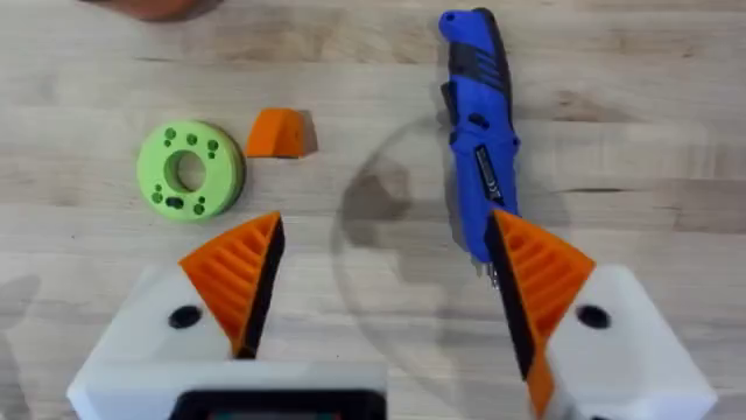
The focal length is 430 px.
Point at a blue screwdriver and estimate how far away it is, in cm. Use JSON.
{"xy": [478, 89], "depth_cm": 33.1}
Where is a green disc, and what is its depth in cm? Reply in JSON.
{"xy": [180, 138], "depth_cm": 36.6}
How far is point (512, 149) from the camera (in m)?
0.338
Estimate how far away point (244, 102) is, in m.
0.381
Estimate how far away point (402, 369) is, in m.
0.395
